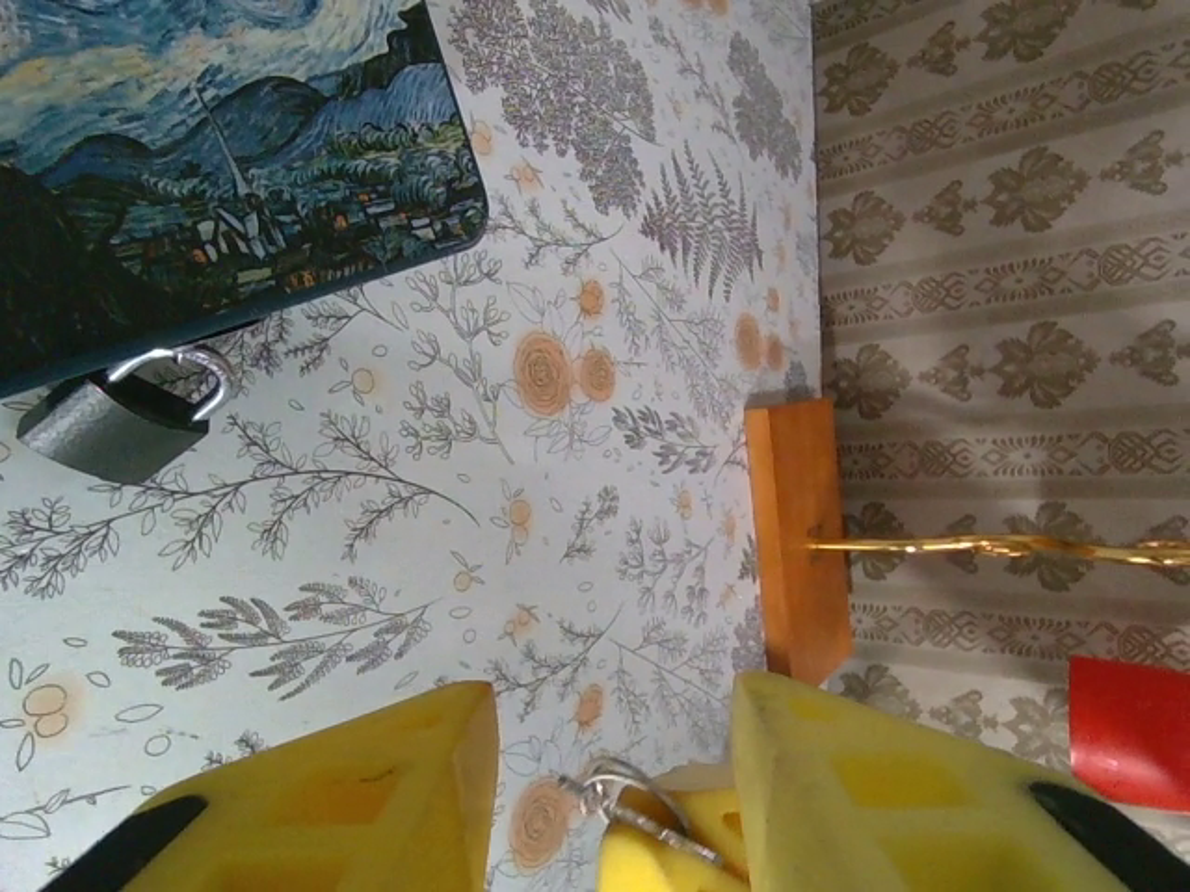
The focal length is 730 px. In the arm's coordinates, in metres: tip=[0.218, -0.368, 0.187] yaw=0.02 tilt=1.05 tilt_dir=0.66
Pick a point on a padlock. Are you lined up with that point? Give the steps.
Padlock: pixel (118, 419)
Where the gripper would land if it went straight down: (100, 618)
Offset right in the image ≈ -0.008 m (measured in the arm's xy plane; from this camera angle, the point appears right of the landing spot)
Offset up in the image ≈ 0.051 m
Image right, in the arm's axes = (cos(yaw), sin(yaw)) = (cos(0.02), sin(0.02)) = (1.000, 0.020)
Image up, in the arm's axes = (-sin(yaw), cos(yaw)) = (-0.020, 1.000)
Move = offset right · image right + offset up · image up = -0.008 · (1.000, 0.020) + 0.051 · (-0.020, 1.000) = (-0.009, 0.051) m
Target = tip + move = (0.218, -0.368) + (-0.009, 0.051) = (0.209, -0.317) m
Length of the move = √((-0.009)² + 0.051²) = 0.052 m
Lined up (within 0.02 m)? 0.052 ≥ 0.02, so no
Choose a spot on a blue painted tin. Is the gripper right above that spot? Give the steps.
Blue painted tin: pixel (207, 168)
Where the gripper would land if it went straight down: (100, 618)
Offset right in the image ≈ -0.012 m (measured in the arm's xy plane; from this camera angle, the point appears right of the landing spot)
Offset up in the image ≈ 0.098 m
Image right, in the arm's axes = (cos(yaw), sin(yaw)) = (cos(0.02), sin(0.02)) = (1.000, 0.020)
Image up, in the arm's axes = (-sin(yaw), cos(yaw)) = (-0.020, 1.000)
Move = offset right · image right + offset up · image up = -0.012 · (1.000, 0.020) + 0.098 · (-0.020, 1.000) = (-0.014, 0.098) m
Target = tip + move = (0.218, -0.368) + (-0.014, 0.098) = (0.204, -0.270) m
Length of the move = √((-0.014)² + 0.098²) = 0.099 m
Lined up (within 0.02 m)? 0.099 ≥ 0.02, so no
